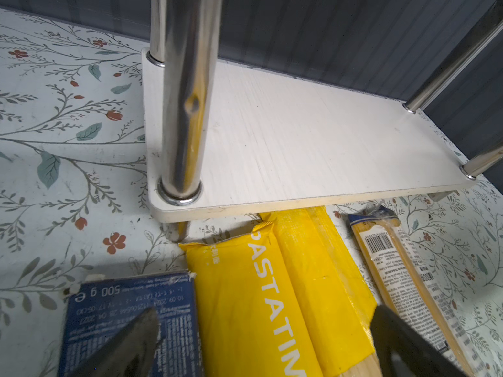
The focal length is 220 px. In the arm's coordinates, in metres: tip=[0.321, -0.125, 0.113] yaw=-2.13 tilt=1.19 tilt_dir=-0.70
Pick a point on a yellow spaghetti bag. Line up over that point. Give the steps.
Yellow spaghetti bag: pixel (334, 296)
Spot straight below the gripper: (228, 342)
Offset right in the picture ≈ 0.092 m
Offset up in the picture ≈ 0.036 m
Picture right, in the arm's axes = (cos(yaw), sin(yaw)) = (cos(-2.13), sin(-2.13)) = (-0.531, -0.848)
Picture up, in the arm's axes = (-sin(yaw), cos(yaw)) = (0.848, -0.531)
Move = offset right * picture right + offset up * picture up = 0.092 * (-0.531, -0.848) + 0.036 * (0.848, -0.531) = (-0.018, -0.097) m
Target = tip + move = (0.321, -0.125) + (-0.018, -0.097) = (0.303, -0.222) m
Length of the move = sqrt((-0.018)^2 + (-0.097)^2) = 0.099 m
Lined up before the move (within 0.02 m)? 0.099 >= 0.02, so no
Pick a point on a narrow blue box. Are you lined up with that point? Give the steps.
Narrow blue box: pixel (108, 302)
Spot straight below the gripper: (228, 342)
Offset right in the picture ≈ -0.078 m
Offset up in the picture ≈ 0.015 m
Picture right, in the arm's axes = (cos(yaw), sin(yaw)) = (cos(-2.13), sin(-2.13)) = (-0.531, -0.848)
Picture up, in the arm's axes = (-sin(yaw), cos(yaw)) = (0.848, -0.531)
Move = offset right * picture right + offset up * picture up = -0.078 * (-0.531, -0.848) + 0.015 * (0.848, -0.531) = (0.054, 0.058) m
Target = tip + move = (0.321, -0.125) + (0.054, 0.058) = (0.375, -0.067) m
Length of the move = sqrt(0.054^2 + 0.058^2) = 0.079 m
Lined up (within 0.02 m)? 0.079 >= 0.02, so no
